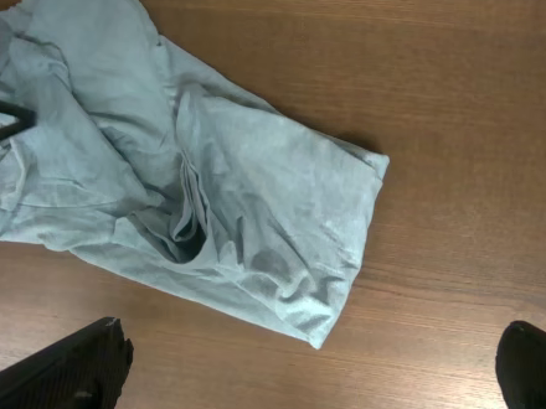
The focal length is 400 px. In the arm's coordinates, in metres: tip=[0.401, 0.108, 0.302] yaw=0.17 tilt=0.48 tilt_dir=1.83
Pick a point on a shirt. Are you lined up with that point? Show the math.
Shirt: at (299, 296)
Going straight down, the gripper lands at: (327, 244)
Offset right in the image ≈ -0.024 m
Offset up in the image ≈ -0.047 m
Image right, in the arm's axes = (cos(yaw), sin(yaw)) = (cos(0.17), sin(0.17)) = (0.986, 0.169)
Image up, in the arm's axes = (-sin(yaw), cos(yaw)) = (-0.169, 0.986)
Move = offset right × image right + offset up × image up = -0.024 × (0.986, 0.169) + (-0.047) × (-0.169, 0.986) = (-0.016, -0.050) m
Target = tip + move = (0.401, 0.108) + (-0.016, -0.050) = (0.385, 0.058) m
Distance to move = √((-0.016)² + (-0.050)²) = 0.052 m
Lined up (within 0.02 m)? 0.052 ≥ 0.02, so no
